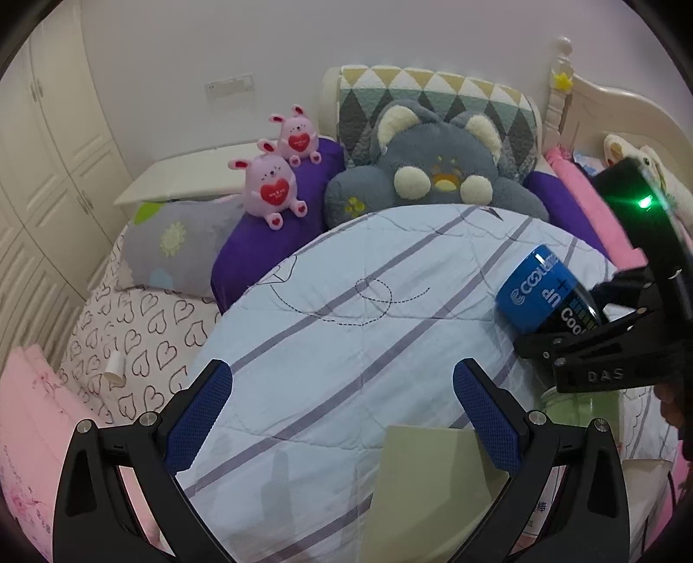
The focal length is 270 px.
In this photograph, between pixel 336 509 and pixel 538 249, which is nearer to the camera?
pixel 336 509

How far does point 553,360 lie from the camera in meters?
0.12

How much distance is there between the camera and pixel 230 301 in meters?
0.46

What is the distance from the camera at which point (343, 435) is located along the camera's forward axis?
0.479ft

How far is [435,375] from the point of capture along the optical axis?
16.6 cm

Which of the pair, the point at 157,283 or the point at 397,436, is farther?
the point at 157,283

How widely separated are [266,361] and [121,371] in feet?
2.48

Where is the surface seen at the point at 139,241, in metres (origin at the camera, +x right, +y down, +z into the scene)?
(-0.721, -0.157, 0.751)

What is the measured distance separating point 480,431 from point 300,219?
480 millimetres

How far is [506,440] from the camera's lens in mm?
61

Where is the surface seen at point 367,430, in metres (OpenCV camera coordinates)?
(0.017, 0.090, 0.147)

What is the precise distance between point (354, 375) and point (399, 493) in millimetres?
92

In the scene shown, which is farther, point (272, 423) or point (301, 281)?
point (301, 281)

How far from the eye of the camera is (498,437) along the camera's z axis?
6.6cm

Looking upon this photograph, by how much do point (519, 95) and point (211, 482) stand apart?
1139 mm

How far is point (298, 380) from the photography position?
0.559 feet

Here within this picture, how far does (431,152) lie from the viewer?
60.1cm

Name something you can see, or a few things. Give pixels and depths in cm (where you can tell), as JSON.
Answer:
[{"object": "glass jar", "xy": [576, 406]}, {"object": "pale green box", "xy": [429, 472]}, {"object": "patterned headboard cushion", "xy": [433, 90], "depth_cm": 61.7}, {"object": "striped quilt", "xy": [346, 325], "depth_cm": 19.4}, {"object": "cup", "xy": [543, 290], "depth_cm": 14.3}, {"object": "grey plush", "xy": [433, 173], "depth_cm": 61.6}]
